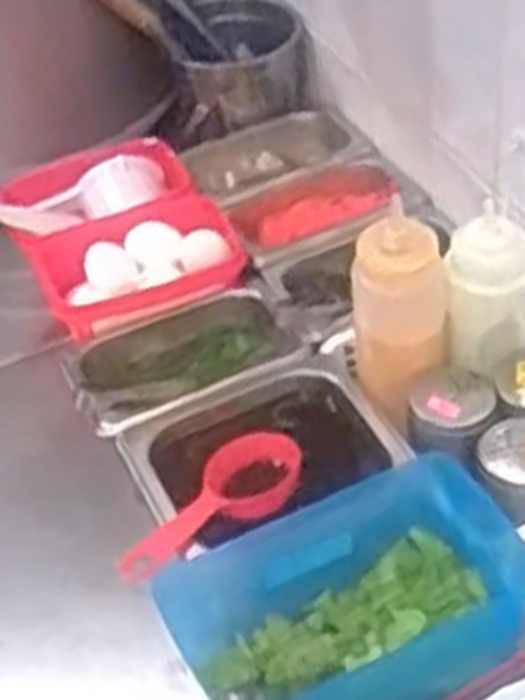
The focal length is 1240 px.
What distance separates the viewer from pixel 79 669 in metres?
0.85

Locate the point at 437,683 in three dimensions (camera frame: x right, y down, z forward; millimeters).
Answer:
(107, 205, 747)

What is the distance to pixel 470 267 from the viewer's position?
2.929ft

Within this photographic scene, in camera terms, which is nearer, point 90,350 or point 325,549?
point 325,549

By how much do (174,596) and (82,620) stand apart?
87 mm

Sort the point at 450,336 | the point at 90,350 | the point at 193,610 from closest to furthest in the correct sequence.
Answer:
the point at 193,610 < the point at 450,336 < the point at 90,350

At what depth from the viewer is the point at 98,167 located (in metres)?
1.15

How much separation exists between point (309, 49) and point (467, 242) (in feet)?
1.32

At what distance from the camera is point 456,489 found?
0.82 m

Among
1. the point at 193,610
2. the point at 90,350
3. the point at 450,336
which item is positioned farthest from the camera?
the point at 90,350

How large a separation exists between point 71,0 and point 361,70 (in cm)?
27.4

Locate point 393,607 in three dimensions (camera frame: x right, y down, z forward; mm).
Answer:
(86, 171, 813)

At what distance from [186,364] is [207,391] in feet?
0.32

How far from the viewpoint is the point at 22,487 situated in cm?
103.3

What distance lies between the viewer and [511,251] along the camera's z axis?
2.890ft

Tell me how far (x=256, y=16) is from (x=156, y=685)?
0.69m

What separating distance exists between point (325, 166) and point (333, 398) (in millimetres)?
287

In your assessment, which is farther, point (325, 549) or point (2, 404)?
point (2, 404)

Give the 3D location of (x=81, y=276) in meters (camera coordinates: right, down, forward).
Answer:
(-0.155, -0.062, 1.100)

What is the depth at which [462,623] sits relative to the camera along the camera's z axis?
0.72 meters

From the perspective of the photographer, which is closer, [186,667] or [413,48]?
[186,667]

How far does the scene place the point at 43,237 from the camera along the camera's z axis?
1.12 meters

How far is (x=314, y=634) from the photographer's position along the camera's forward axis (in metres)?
0.82
